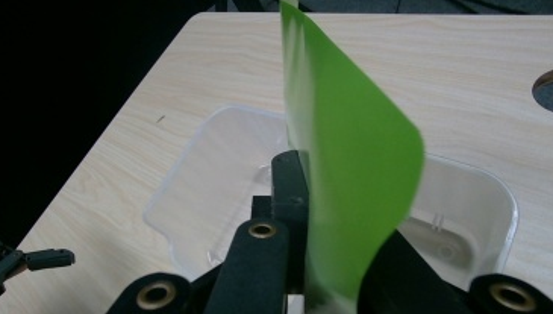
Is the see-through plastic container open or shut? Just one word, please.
Open
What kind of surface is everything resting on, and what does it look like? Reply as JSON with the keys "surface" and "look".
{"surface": "table", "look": "light wood grain"}
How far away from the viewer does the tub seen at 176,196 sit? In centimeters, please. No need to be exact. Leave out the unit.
29
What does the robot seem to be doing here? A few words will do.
Handling a green sheet over a container
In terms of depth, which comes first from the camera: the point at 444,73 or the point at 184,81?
point at 444,73
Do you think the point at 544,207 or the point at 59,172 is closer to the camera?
point at 544,207
